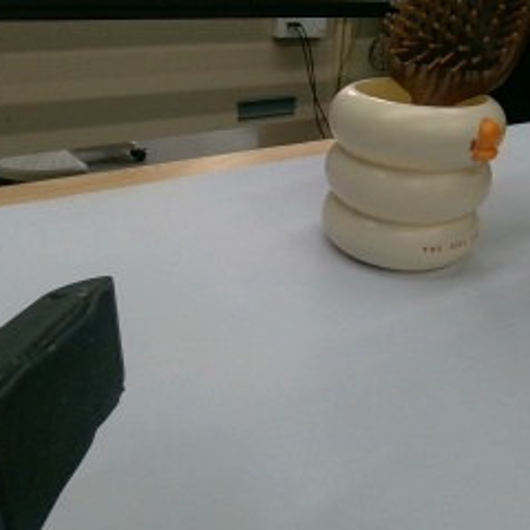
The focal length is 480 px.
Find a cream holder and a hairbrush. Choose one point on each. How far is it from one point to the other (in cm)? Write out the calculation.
Cream holder: pixel (409, 171), depth ~ 26.3 cm
Hairbrush: pixel (458, 38), depth ~ 26.8 cm
Difference across the image ~ 8.1 cm
Depth difference = 26.8 - 26.3 = 0.5 cm
Distance = sqrt(difference across the image**2 + depth difference**2) = sqrt(8.1**2 + 0.5**2) = 8.1 cm
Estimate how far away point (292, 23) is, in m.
1.435
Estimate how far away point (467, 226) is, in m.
0.290
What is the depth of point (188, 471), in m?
0.175
